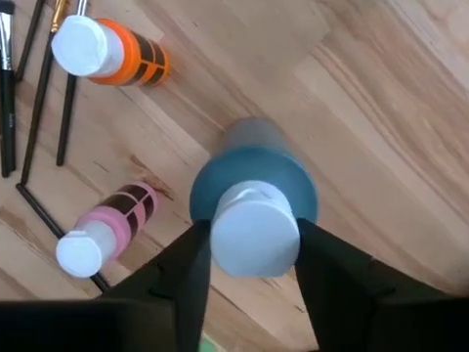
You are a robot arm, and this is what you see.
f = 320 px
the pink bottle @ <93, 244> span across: 31 mm
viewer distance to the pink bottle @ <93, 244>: 171 mm
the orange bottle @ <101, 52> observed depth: 145 mm
